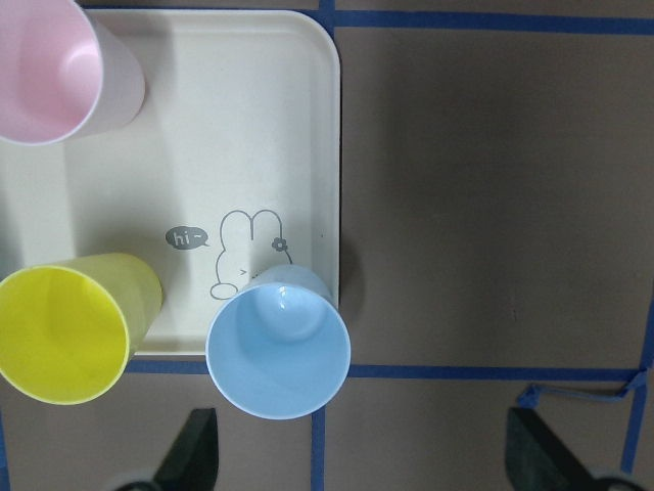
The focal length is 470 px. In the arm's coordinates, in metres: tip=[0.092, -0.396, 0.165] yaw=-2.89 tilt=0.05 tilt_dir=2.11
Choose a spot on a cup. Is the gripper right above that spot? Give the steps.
Cup: pixel (76, 316)
Spot straight below the gripper: (345, 288)
Offset right in the picture ≈ -0.174 m
Offset up in the picture ≈ -0.008 m
Picture right, in the arm's axes = (cos(yaw), sin(yaw)) = (cos(-2.89), sin(-2.89)) = (-0.969, -0.249)
Picture up, in the arm's axes = (-sin(yaw), cos(yaw)) = (0.249, -0.969)
Move = offset right × picture right + offset up × picture up = -0.174 × (-0.969, -0.249) + (-0.008) × (0.249, -0.969) = (0.167, 0.051) m
New position = tip + move = (0.092, -0.396) + (0.167, 0.051) = (0.259, -0.345) m
Length of the move = √(0.167² + 0.051²) = 0.175 m
Lined up (within 0.02 m)? 0.175 ≥ 0.02, so no
